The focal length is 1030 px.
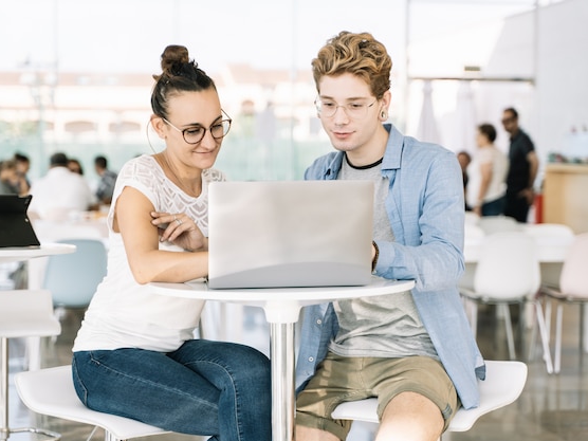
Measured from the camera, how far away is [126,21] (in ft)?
39.7

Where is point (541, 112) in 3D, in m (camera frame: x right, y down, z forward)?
(3.06, -1.33, 12.67)

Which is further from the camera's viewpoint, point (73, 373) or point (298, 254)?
point (73, 373)

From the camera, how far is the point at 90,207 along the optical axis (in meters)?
9.29

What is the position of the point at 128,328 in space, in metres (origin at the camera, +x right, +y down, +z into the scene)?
(-0.41, 0.27, 2.57)

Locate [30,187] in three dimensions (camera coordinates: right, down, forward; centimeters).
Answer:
(-277, -34, 1083)

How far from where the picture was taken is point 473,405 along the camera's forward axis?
252 cm

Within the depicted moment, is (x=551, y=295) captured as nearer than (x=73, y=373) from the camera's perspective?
No

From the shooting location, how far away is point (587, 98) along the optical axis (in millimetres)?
12569

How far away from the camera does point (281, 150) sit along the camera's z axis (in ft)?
42.0

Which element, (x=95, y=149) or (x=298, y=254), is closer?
(x=298, y=254)

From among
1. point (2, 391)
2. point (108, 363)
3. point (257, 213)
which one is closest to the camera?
point (257, 213)

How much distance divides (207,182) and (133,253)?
18.3 inches

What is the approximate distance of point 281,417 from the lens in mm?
2321

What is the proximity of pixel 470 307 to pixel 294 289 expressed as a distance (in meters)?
6.19

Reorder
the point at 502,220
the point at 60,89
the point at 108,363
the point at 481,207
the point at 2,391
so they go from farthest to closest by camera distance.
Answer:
the point at 60,89 > the point at 481,207 > the point at 502,220 > the point at 2,391 > the point at 108,363

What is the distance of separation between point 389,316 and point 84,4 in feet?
33.8

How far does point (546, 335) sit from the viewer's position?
6111mm

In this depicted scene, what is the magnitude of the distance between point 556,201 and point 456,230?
24.5 feet

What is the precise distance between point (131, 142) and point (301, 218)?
10791 millimetres

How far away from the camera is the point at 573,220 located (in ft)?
30.4

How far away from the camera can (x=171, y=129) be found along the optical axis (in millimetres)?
2648

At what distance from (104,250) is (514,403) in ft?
7.80
